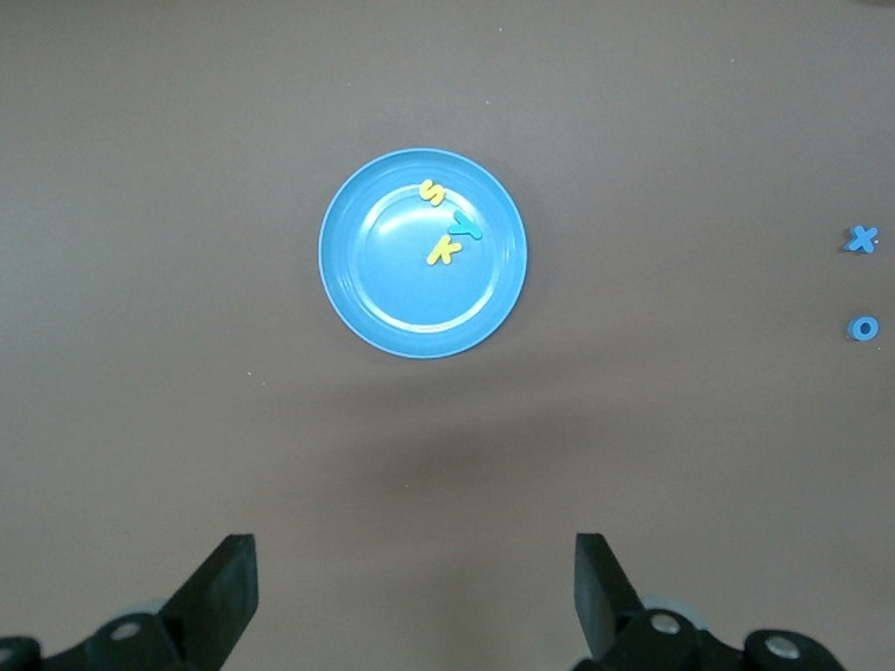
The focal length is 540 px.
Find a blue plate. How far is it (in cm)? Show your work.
Position in the image: (424, 252)
Endpoints: (423, 148), (423, 357)
Size in the image = 357 - 148 = 209 px
True size: about 19.6 cm
Depth = focal length * true size / size in the image = 540 * 19.6 / 209 = 50.6 cm
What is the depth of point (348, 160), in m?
0.520
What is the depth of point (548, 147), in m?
0.516
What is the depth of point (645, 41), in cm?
49.9
